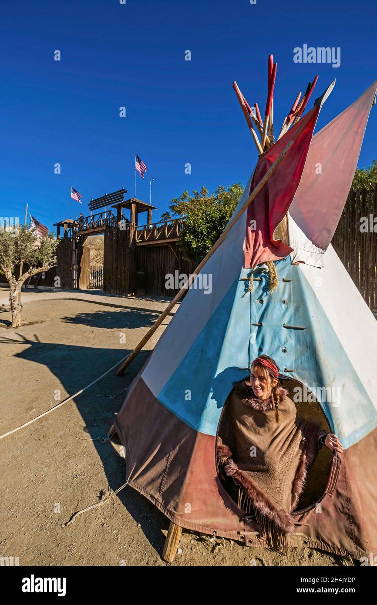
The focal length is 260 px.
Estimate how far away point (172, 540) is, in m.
2.291
